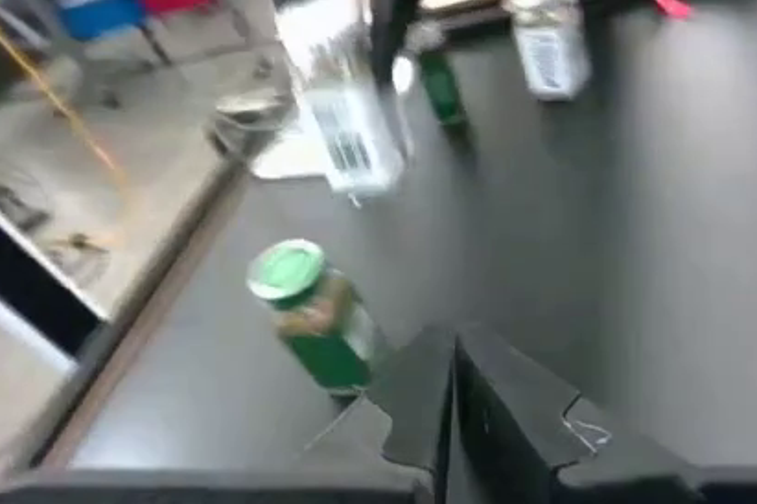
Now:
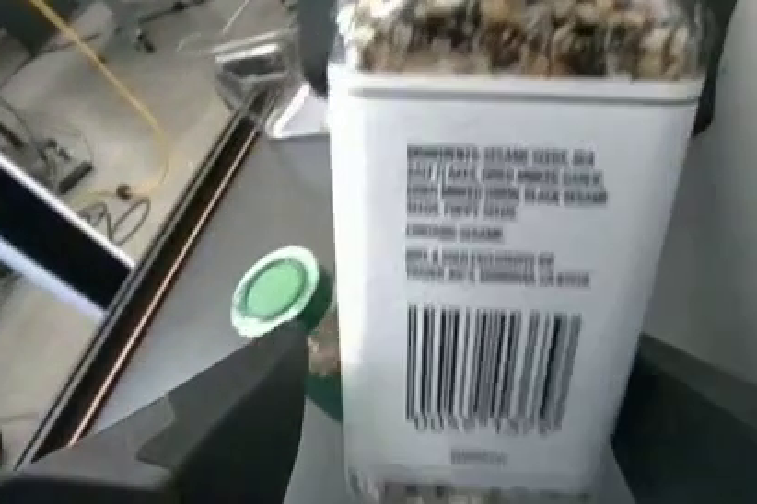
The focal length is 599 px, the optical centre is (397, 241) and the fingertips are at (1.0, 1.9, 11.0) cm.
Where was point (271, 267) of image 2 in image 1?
[286, 253]
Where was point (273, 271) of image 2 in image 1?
[288, 256]
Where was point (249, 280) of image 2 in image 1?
[268, 262]
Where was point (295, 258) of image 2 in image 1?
[306, 249]
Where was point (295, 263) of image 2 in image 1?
[307, 252]
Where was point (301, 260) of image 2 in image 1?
[311, 250]
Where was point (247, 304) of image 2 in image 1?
[267, 275]
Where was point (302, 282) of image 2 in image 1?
[313, 265]
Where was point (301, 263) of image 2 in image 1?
[311, 253]
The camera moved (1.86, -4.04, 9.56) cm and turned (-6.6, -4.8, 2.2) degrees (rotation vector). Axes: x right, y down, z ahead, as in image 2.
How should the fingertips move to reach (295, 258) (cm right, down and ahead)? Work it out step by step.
In image 1: (306, 249)
Lens distortion: small
Corrected for the turn = (306, 249) rotated by (6.6, 4.8, -2.2) degrees = (356, 183)
Disparity in y = 183 - 258 = -75 px
Pixels from centre = 183 - 241 = -58 px
Depth = (focal length * move down - pixels from centre * move ahead) / disparity = (599 * (-4.04) - (-58) * 9.56) / (-75) = (-2419.96 - (-554.48)) / (-75) = -1865.48 / (-75) = 24.9 cm
Right of the camera = (x - centre x) * depth / focal length = (295 - 397) * 24.9 / 599 = -4.2 cm
Down from the camera = (y - centre y) * depth / focal length = (258 - 241) * 24.9 / 599 = 0.7 cm
Offset = (right, down, depth) - fingertips = (-4.2, 0.7, 24.9) - (1.0, 1.9, 11.0) = (-5.2, -1.2, 13.9) cm
If I closed now, would that point be between the fingertips? no
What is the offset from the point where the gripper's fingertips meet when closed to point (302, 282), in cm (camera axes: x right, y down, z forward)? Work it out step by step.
In image 1: (313, 265)
Lens distortion: small
Corrected for the turn = (313, 265) rotated by (6.6, 4.8, -2.2) degrees = (363, 198)
Disparity in y = 198 - 282 = -84 px
Pixels from centre = 198 - 241 = -43 px
Depth = (focal length * move down - pixels from centre * move ahead) / disparity = (599 * (-4.04) - (-43) * 9.56) / (-84) = (-2419.96 - (-411.08)) / (-84) = -2008.88 / (-84) = 23.9 cm
Right of the camera = (x - centre x) * depth / focal length = (302 - 397) * 23.9 / 599 = -3.8 cm
Down from the camera = (y - centre y) * depth / focal length = (282 - 241) * 23.9 / 599 = 1.6 cm
Offset = (right, down, depth) - fingertips = (-3.8, 1.6, 23.9) - (1.0, 1.9, 11.0) = (-4.8, -0.3, 12.9) cm
If I closed now, would that point be between the fingertips? no
